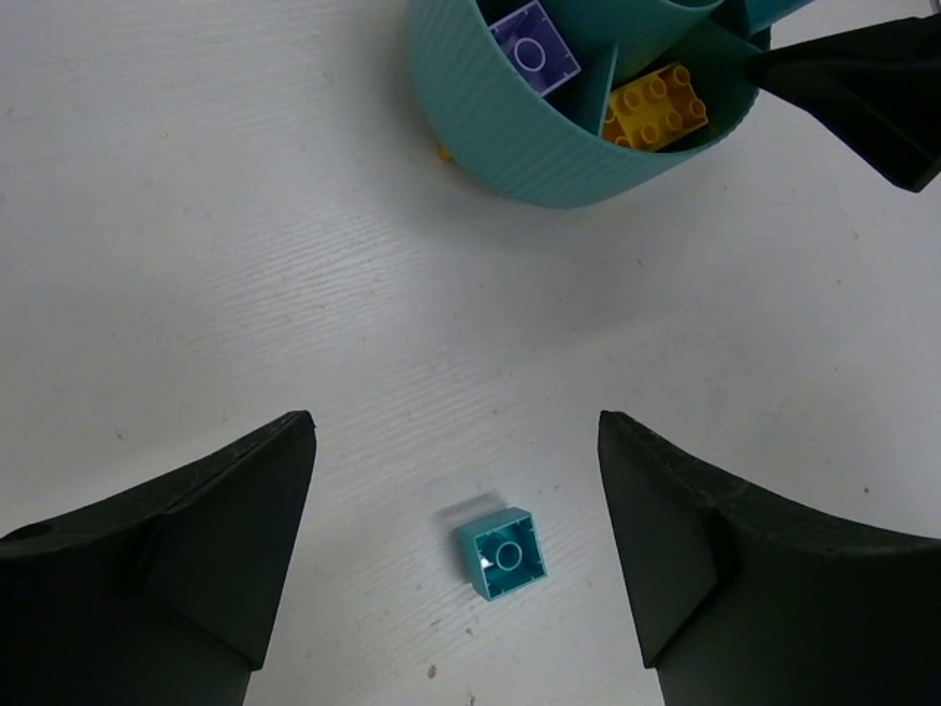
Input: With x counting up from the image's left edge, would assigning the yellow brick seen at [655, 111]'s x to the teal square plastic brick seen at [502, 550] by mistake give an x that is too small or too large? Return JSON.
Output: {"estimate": "too large"}
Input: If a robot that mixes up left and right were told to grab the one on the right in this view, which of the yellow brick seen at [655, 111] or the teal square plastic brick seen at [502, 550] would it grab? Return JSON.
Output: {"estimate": "the teal square plastic brick"}
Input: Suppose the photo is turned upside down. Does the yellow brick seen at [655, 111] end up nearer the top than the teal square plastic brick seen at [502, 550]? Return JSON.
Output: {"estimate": "no"}
